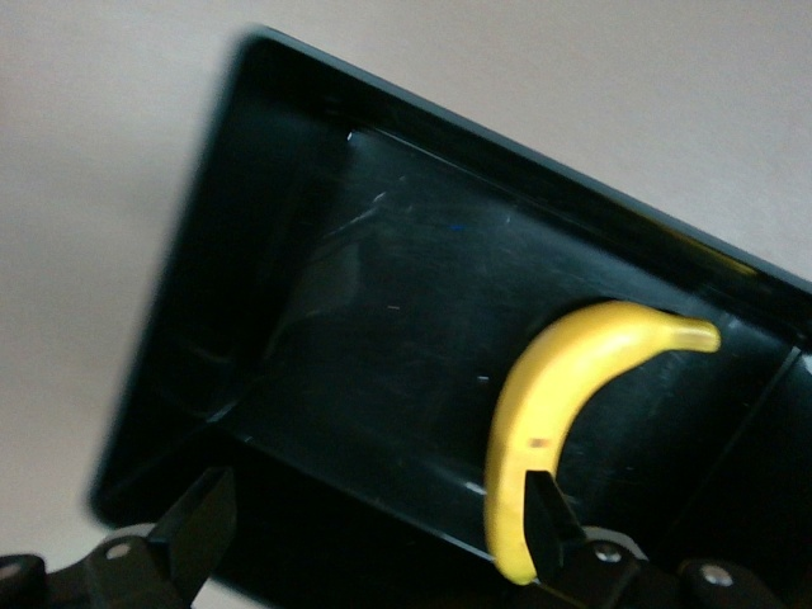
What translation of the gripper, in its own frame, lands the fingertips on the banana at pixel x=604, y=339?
11.0 centimeters to the right, 3.9 centimeters up, 9.1 centimeters forward.
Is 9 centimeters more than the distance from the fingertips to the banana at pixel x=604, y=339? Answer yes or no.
No.
